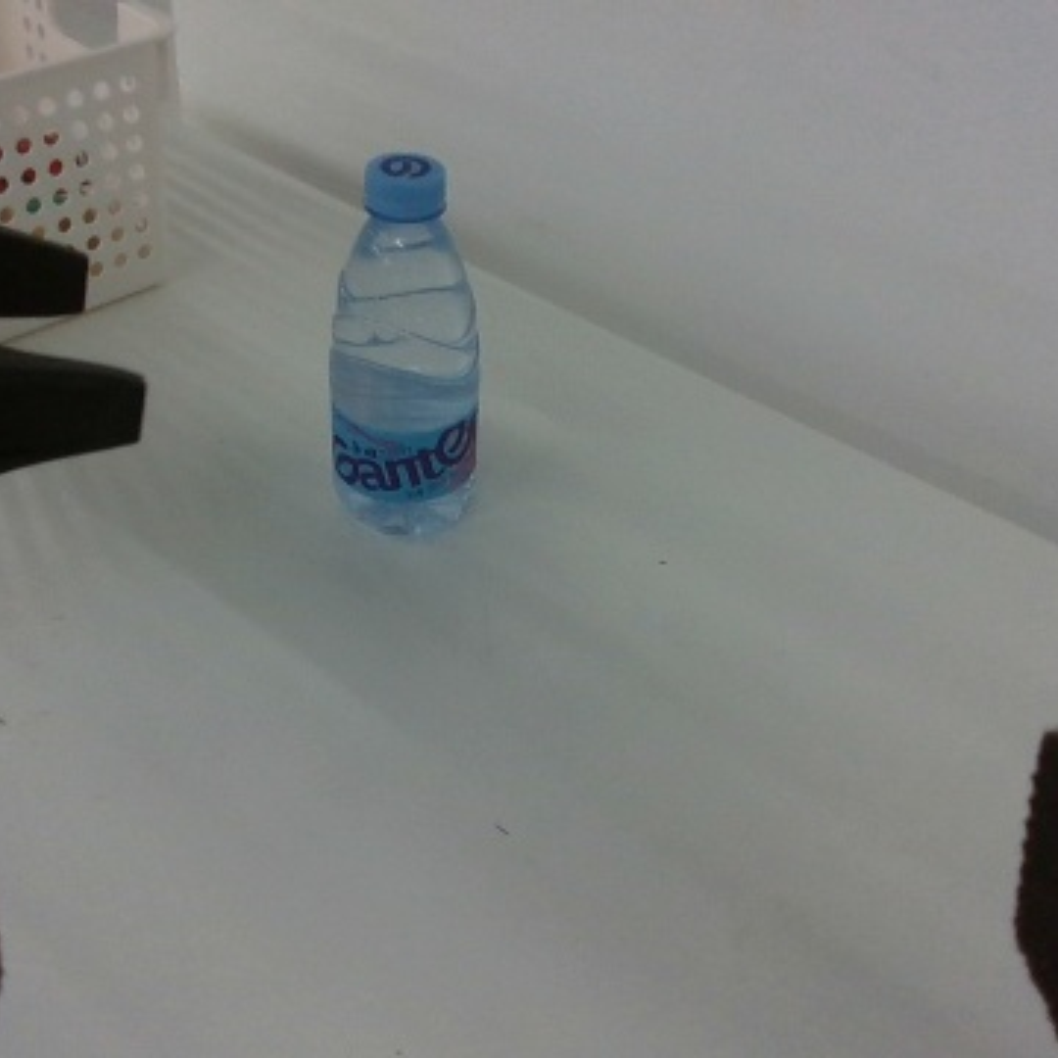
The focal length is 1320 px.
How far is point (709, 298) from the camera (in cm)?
75.5
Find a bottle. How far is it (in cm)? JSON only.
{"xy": [404, 362], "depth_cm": 54.7}
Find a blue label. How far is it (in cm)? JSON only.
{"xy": [404, 468], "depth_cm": 57.6}
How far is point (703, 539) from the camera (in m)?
0.62
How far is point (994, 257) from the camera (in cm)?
63.2
